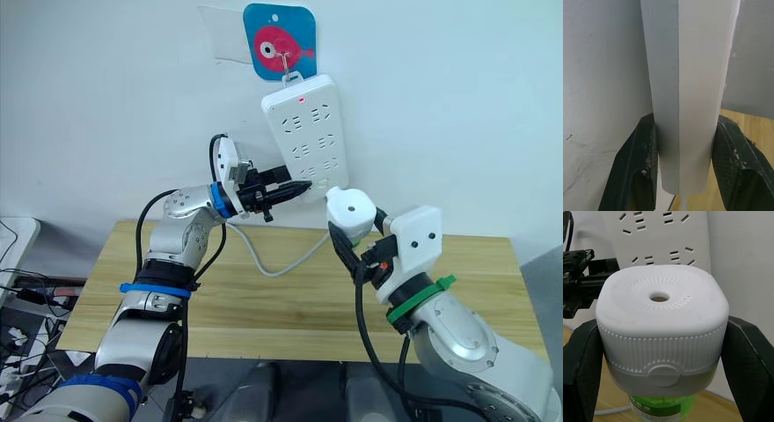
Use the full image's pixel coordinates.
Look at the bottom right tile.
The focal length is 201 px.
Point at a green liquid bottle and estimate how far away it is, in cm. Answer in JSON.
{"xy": [661, 410], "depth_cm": 10.2}
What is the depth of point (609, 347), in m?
0.081
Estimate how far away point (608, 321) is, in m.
0.076
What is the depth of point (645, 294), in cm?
9.0
